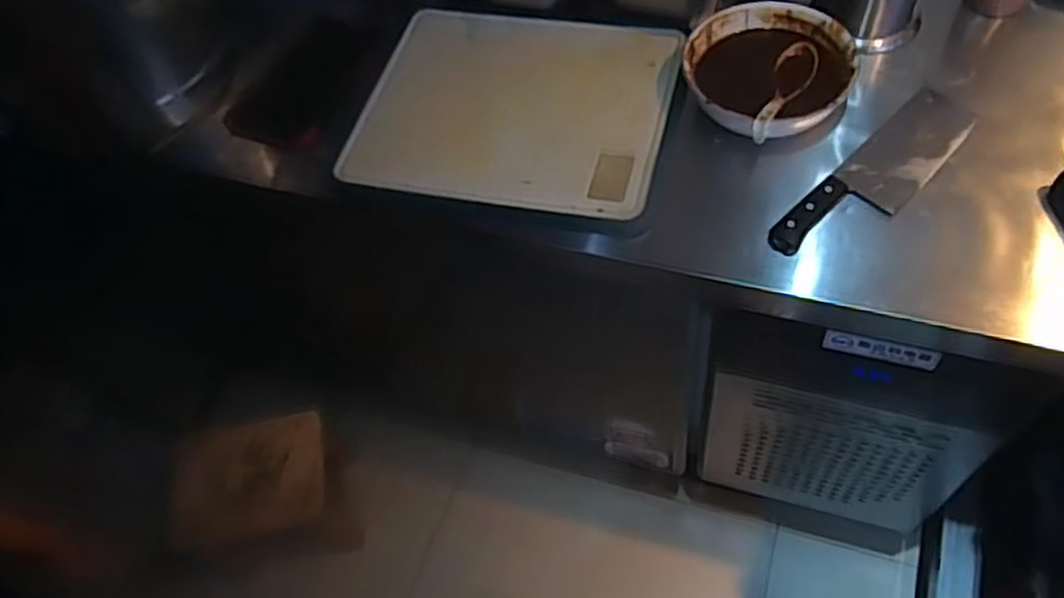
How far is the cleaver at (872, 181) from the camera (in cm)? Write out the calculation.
Opposite edges: (788, 257), (957, 101)
Real size ≈ 23.4 cm
Size in the image = √((957 − 788)² + (257 − 101)²) = 230 px
Focal length ≈ 760 px
Depth = focal length × real size / size in the image = 760 × 23.4 / 230 = 77.3 cm
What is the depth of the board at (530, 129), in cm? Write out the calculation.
Opposite edges: (369, 96), (664, 134)
Real size ≈ 33.9 cm
Size in the image = √((664 − 369)² + (134 − 96)²) = 297 px
Depth = focal length × real size / size in the image = 760 × 33.9 / 297 = 86.7 cm
